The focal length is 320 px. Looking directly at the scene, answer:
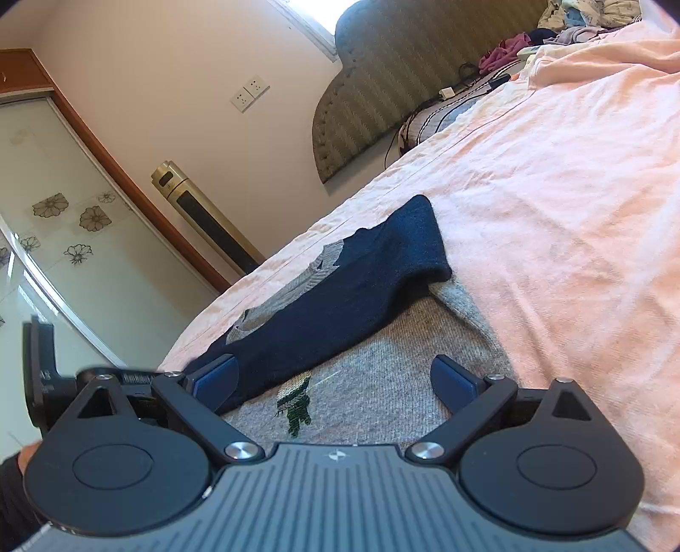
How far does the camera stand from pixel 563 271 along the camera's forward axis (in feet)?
0.403

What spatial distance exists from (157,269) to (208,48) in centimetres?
105.6

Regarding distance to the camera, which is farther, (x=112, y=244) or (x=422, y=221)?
(x=112, y=244)

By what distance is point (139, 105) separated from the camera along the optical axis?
1152mm

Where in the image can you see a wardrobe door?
(63, 254)

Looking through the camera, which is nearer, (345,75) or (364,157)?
(345,75)

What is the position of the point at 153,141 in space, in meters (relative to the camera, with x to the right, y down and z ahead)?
(-0.891, -0.703, 1.244)

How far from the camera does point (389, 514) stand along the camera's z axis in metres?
0.041

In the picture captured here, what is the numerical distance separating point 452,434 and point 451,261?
157 mm

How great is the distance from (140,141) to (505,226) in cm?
165.9

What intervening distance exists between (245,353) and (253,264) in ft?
3.354

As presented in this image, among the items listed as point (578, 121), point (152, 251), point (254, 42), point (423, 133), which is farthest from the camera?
point (152, 251)

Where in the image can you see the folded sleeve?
(340, 297)

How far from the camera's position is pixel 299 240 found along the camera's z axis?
1.997ft

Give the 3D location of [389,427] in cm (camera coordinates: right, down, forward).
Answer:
(2.6, 6.8, 14.0)

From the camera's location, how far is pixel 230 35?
1021mm

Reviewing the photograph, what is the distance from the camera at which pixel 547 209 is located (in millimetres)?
160

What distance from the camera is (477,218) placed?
8.53 inches

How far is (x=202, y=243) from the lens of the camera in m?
1.493

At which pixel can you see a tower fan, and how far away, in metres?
(204,216), 1.194 metres
